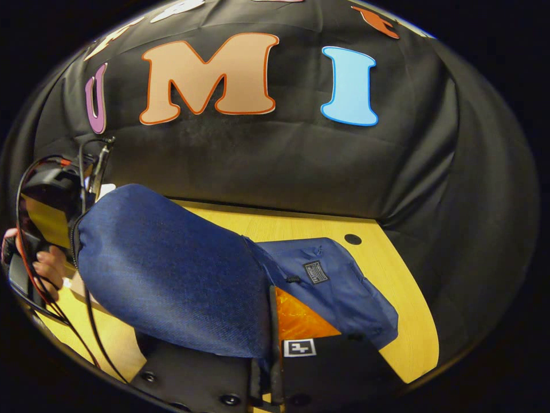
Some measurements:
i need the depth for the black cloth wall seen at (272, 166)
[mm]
Approximately 490 millimeters.
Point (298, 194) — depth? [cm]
Close to 54 centimeters.
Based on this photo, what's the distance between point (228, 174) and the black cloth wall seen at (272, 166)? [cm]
roughly 13 centimeters
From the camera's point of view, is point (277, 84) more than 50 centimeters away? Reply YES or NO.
NO.
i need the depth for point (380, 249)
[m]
That's 0.44 meters.
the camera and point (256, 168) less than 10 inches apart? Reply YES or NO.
NO.
